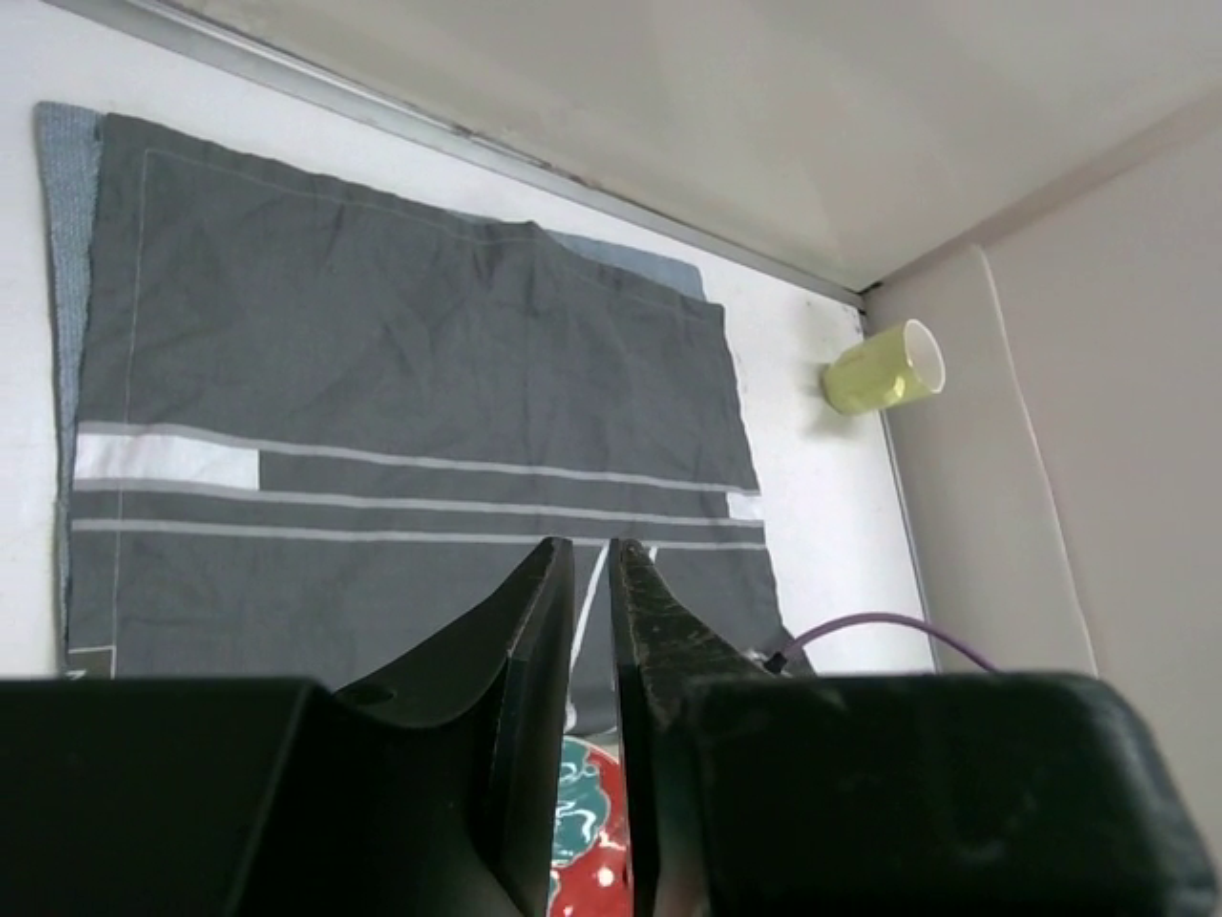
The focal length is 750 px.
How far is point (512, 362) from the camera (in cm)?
55.4
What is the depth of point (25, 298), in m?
0.377
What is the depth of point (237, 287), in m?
0.439
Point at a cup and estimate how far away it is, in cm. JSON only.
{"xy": [898, 367], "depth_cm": 77.2}
